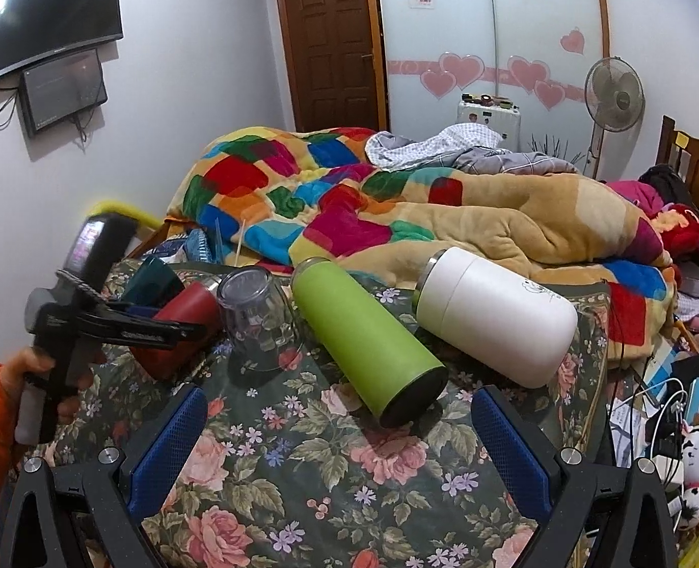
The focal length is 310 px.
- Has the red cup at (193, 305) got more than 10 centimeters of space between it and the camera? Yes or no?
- yes
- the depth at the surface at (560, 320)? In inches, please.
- 7.9 inches
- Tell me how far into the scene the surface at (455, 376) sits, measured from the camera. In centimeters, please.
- 26.7 centimeters
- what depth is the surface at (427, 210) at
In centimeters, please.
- 65.4 centimeters
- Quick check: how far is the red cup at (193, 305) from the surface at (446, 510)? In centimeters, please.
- 29.9 centimeters
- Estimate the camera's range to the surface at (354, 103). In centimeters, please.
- 241.1 centimeters
